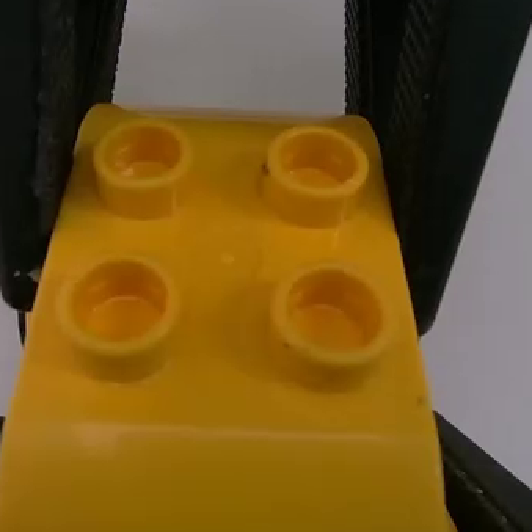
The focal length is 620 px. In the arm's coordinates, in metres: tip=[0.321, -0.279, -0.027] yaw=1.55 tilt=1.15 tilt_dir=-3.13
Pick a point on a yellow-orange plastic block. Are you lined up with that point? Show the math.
Yellow-orange plastic block: pixel (218, 433)
Going straight down, the gripper lands at: (209, 449)
Error right in the picture ~ 0.003 m
Error up in the picture ~ -0.015 m (measured parallel to the ground, though from here the point appears above the landing spot)
Picture right, in the arm's axes = (cos(yaw), sin(yaw)) = (cos(1.55), sin(1.55)) = (0.021, 1.000)
Picture up, in the arm's axes = (-sin(yaw), cos(yaw)) = (-1.000, 0.021)
Move = error right * picture right + error up * picture up = 0.003 * (0.021, 1.000) + (-0.015) * (-1.000, 0.021) = (0.015, 0.003) m
Goal = tip + move = (0.321, -0.279) + (0.015, 0.003) = (0.336, -0.276) m
Distance to move = sqrt(0.015**2 + 0.003**2) = 0.015 m
Lined up (within 0.02 m)? 0.015 < 0.02, so yes
